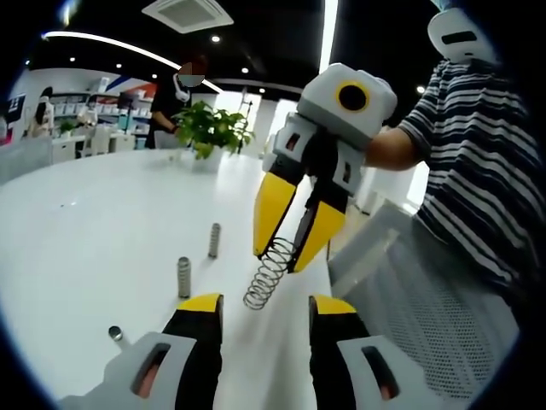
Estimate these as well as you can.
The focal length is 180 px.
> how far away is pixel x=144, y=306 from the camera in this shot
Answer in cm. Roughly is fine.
Roughly 15 cm.
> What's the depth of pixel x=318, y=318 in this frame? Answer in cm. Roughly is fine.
Roughly 8 cm.
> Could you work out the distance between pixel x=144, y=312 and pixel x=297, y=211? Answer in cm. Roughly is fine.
Roughly 52 cm.
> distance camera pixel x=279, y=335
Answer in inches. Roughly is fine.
Roughly 7 in.
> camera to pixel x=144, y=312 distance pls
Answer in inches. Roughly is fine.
Roughly 6 in.
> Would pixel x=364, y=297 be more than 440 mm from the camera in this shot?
Nope.
